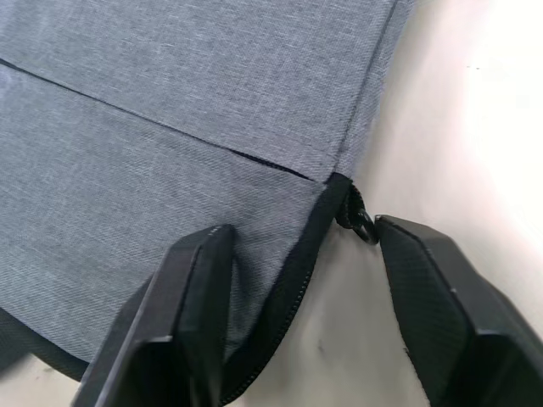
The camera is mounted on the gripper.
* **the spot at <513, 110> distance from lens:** 0.11 metres
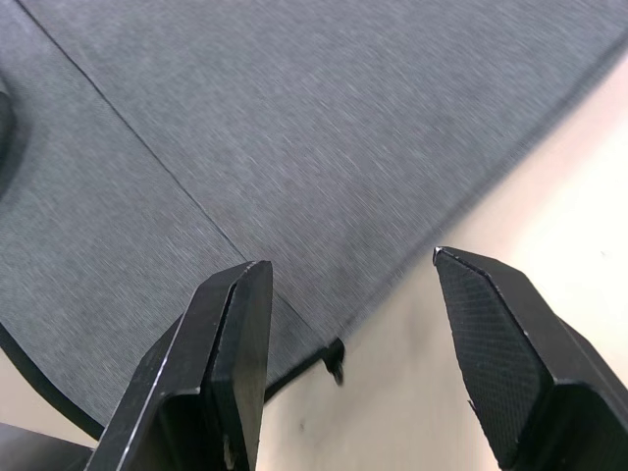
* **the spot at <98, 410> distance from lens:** 0.11 metres
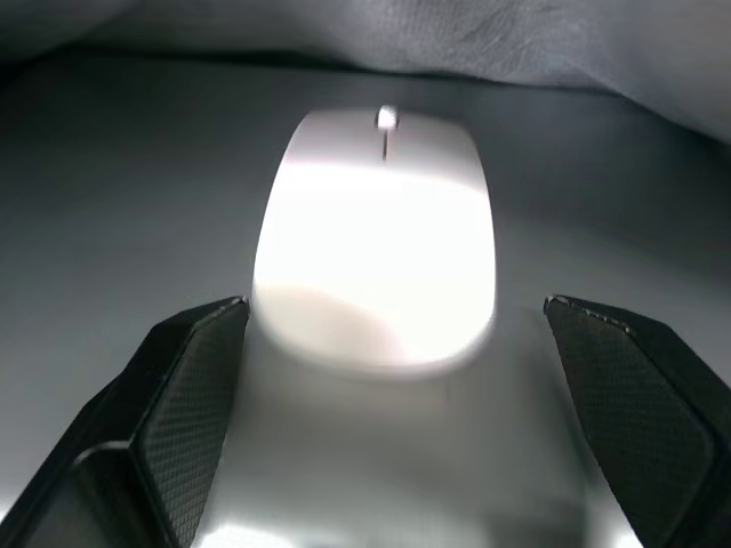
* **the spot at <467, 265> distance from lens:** 0.10 metres
